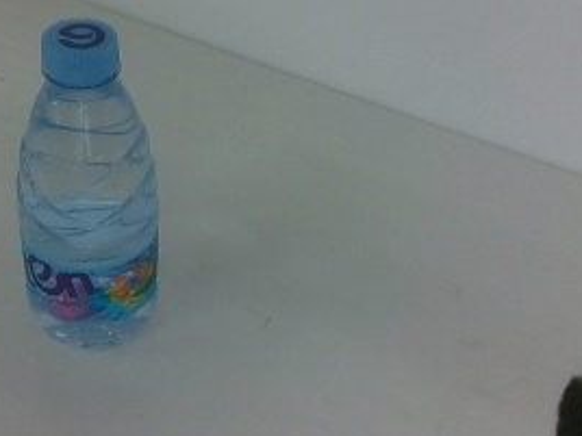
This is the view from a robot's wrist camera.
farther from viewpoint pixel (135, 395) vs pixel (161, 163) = pixel (161, 163)
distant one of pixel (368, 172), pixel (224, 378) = pixel (368, 172)
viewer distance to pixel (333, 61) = 65.9 centimetres
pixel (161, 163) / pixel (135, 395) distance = 17.5 centimetres
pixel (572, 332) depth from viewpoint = 52.2 centimetres
